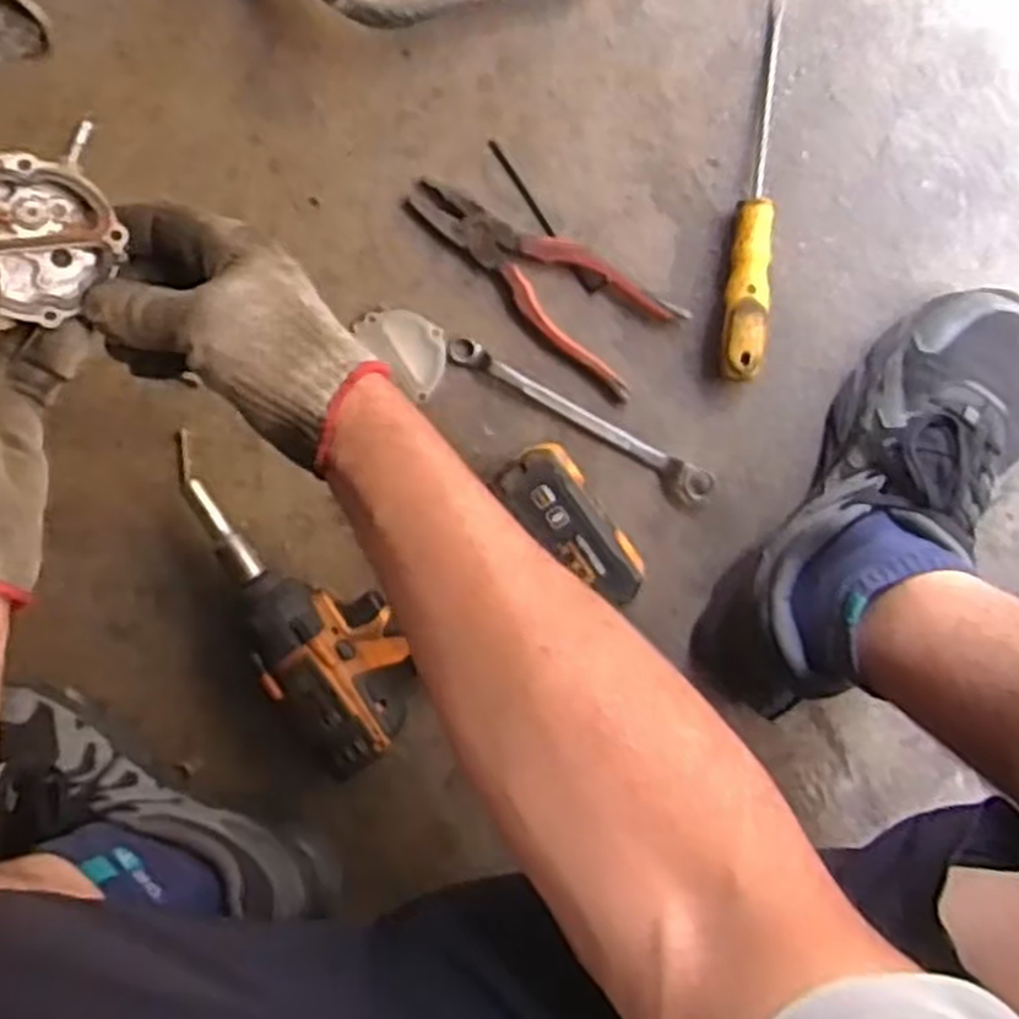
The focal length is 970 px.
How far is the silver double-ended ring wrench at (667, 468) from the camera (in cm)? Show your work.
Edges: (446, 349), (708, 496)
True size across the line of sight ≈ 19.6 cm
Size in the image = √((708 - 446)² + (496 - 349)²) = 300 px
Depth = focal length × true size / size in the image = 970 × 19.6 / 300 = 63.4 cm
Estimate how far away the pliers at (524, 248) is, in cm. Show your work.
Edges: (404, 200), (686, 319)
True size across the line of sight ≈ 19.7 cm
Size in the image = √((686 - 404)² + (319 - 200)²) = 306 px
Depth = focal length × true size / size in the image = 970 × 19.7 / 306 = 62.4 cm
